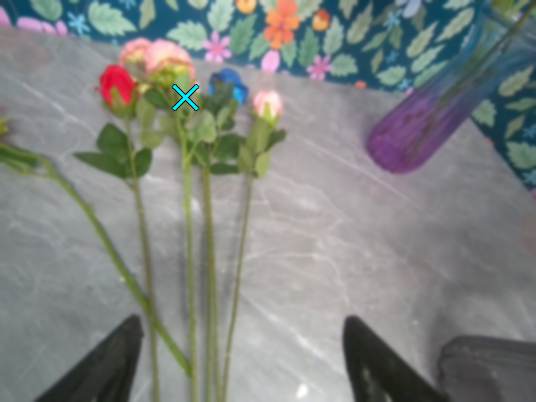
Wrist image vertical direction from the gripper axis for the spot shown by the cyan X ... Up
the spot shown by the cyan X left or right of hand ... Left
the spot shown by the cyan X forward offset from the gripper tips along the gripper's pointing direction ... 29.2 centimetres
